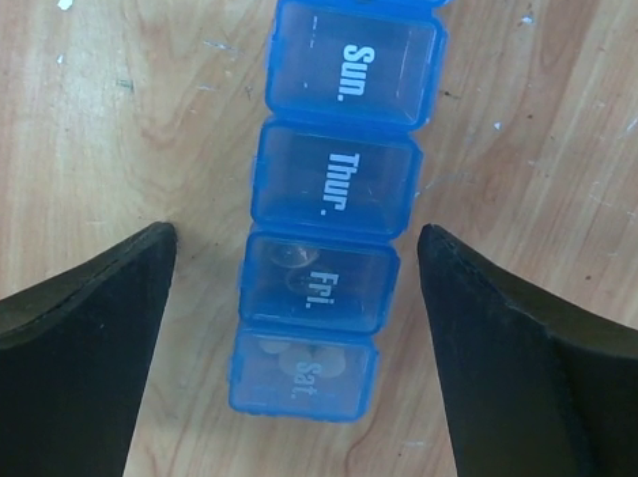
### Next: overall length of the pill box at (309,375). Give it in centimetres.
Roughly 3.9 centimetres

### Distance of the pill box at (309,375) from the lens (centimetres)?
Roughly 14.2 centimetres

